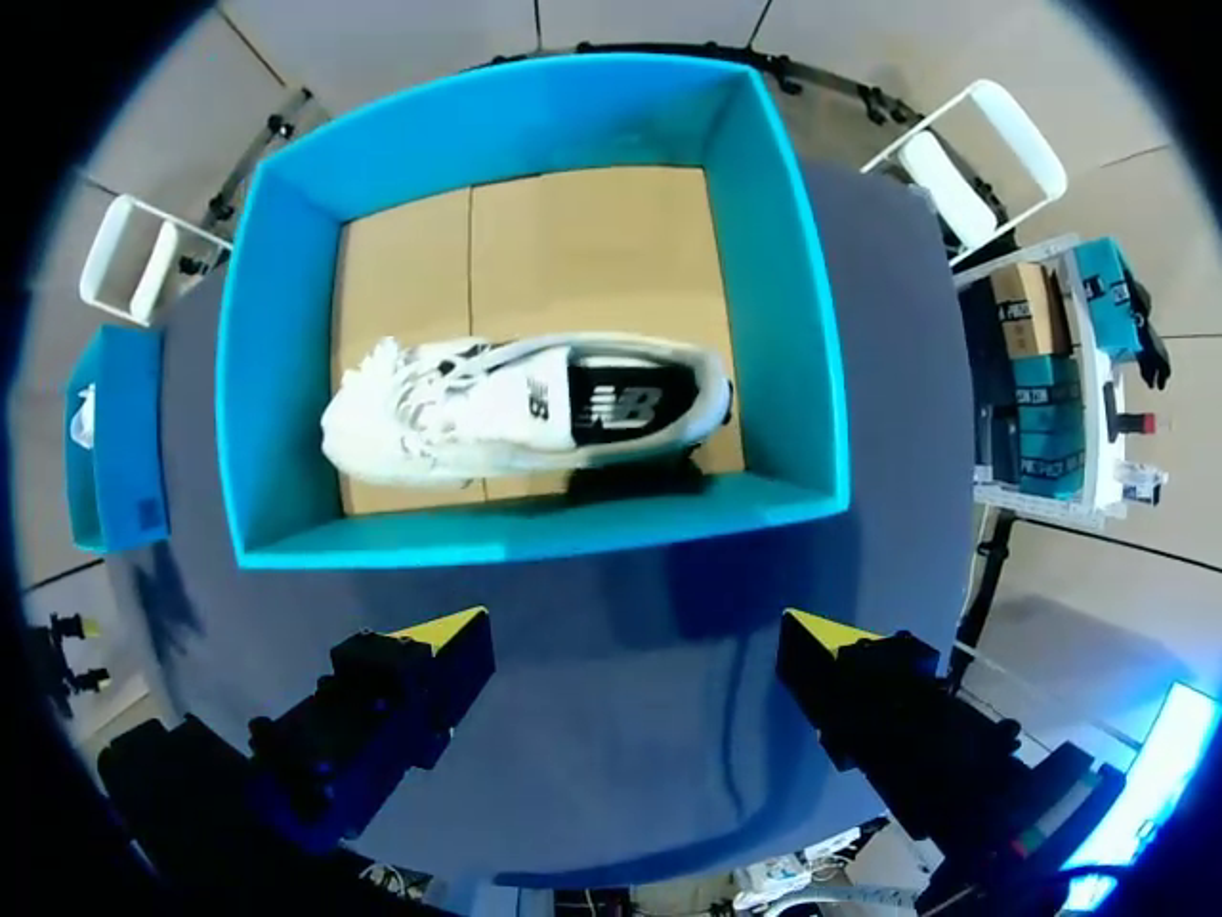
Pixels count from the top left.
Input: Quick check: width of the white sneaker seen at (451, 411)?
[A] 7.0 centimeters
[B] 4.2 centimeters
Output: A
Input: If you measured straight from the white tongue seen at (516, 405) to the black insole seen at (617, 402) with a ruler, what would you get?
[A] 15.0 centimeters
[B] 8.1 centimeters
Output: B
